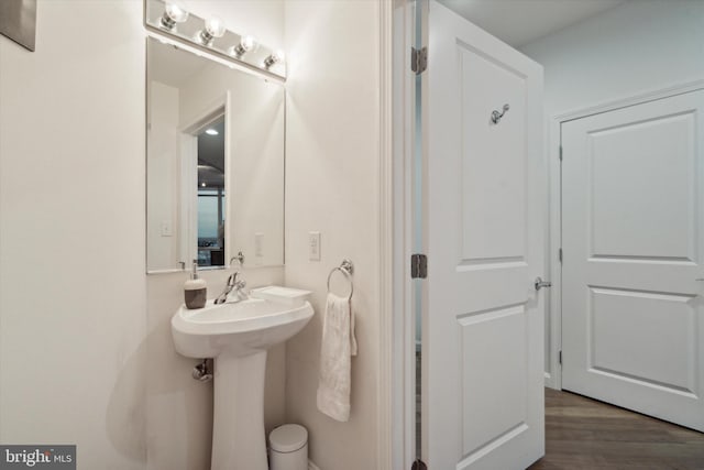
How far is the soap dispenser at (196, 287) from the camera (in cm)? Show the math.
Endpoints: (195, 259), (195, 309)
True size ~ 20.7 cm
Size in the image = 309 - 259 = 50 px
Focal length ~ 330 px
Depth = focal length * true size / size in the image = 330 * 20.7 / 50 = 136.6 cm
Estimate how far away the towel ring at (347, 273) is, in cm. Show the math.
Endpoints: (350, 260), (349, 300)
True size ~ 16.5 cm
Size in the image = sqrt((350 - 349)**2 + (300 - 260)**2) = 40 px
Depth = focal length * true size / size in the image = 330 * 16.5 / 40 = 136.1 cm
